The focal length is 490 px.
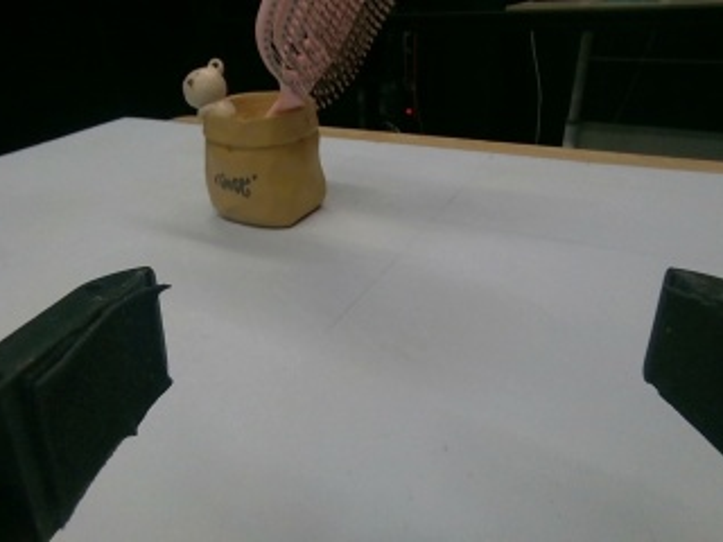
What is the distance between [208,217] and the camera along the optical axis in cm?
36.2

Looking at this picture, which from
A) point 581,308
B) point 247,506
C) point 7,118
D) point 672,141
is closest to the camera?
point 247,506

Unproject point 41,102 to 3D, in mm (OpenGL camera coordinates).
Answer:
(-788, 415, -1203)

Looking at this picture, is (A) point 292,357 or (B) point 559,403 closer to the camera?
(B) point 559,403

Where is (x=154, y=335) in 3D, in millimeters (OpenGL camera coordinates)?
(-34, -11, -82)

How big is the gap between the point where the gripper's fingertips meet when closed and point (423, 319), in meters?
0.128

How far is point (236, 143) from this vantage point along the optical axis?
0.309 m

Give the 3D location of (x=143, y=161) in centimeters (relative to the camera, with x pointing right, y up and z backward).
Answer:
(-21.8, 11.0, -49.1)

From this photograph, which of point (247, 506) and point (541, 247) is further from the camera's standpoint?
point (541, 247)

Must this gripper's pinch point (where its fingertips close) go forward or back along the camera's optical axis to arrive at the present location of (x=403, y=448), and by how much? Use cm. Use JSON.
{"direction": "forward", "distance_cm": 6.2}

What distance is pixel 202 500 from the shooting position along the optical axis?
6.37 inches

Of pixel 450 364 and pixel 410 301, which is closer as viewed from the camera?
pixel 450 364

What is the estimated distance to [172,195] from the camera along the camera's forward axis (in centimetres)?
40.5

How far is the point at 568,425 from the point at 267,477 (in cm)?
10.8

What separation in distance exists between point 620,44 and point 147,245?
160.2 centimetres

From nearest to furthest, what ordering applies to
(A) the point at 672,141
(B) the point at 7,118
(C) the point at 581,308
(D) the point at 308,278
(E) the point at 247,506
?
(E) the point at 247,506, (C) the point at 581,308, (D) the point at 308,278, (B) the point at 7,118, (A) the point at 672,141

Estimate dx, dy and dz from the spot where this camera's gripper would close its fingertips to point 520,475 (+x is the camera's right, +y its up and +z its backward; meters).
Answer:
(0.043, -0.061, -0.048)

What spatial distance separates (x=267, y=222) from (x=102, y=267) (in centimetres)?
10.7

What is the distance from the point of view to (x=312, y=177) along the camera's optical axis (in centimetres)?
33.7

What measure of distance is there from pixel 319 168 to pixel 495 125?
1.482 m

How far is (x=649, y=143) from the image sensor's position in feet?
5.039

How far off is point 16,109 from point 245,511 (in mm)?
1347

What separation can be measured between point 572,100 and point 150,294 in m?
1.716

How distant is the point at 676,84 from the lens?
1.452m

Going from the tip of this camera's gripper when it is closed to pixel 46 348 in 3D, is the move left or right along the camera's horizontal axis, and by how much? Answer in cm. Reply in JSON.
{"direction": "left", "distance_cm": 4.8}

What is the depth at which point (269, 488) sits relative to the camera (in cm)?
16.4

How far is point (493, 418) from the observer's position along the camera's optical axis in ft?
0.596
